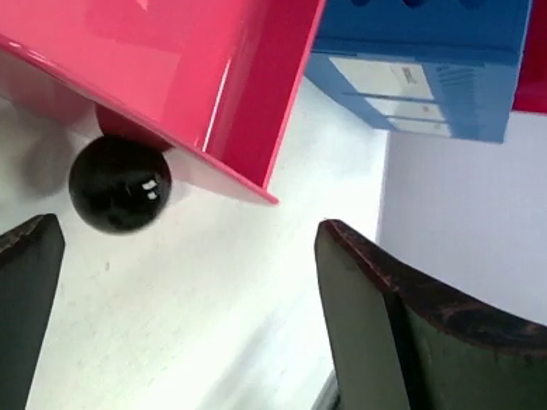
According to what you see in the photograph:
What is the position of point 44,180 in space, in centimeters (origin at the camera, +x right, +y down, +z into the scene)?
(-7.2, -0.8, 16.7)

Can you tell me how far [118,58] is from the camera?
0.585 feet

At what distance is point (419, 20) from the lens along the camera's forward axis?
11.46 inches

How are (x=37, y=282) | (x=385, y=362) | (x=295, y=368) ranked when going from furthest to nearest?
1. (x=295, y=368)
2. (x=37, y=282)
3. (x=385, y=362)

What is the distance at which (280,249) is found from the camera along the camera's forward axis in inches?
15.32

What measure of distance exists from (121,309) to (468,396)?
6.95 inches

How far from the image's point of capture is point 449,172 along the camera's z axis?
0.75 m

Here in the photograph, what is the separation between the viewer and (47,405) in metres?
0.19

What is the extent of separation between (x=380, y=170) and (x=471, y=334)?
23.98 inches

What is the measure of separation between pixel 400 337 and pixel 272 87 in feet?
0.56

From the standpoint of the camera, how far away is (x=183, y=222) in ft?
0.84

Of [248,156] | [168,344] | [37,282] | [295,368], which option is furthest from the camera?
[295,368]

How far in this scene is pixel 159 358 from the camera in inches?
10.21

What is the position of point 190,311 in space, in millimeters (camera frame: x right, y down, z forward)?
(-42, 53, 279)

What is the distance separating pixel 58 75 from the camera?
10.1 cm

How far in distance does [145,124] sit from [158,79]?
76 mm

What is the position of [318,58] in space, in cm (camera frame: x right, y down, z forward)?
(2.6, -8.6, 32.4)

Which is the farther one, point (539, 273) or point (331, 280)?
point (539, 273)

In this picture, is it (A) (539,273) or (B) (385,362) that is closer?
(B) (385,362)

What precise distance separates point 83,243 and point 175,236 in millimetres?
64

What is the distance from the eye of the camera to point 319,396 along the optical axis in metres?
0.58

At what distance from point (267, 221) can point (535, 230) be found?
51.2cm

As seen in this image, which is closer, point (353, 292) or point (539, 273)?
point (353, 292)
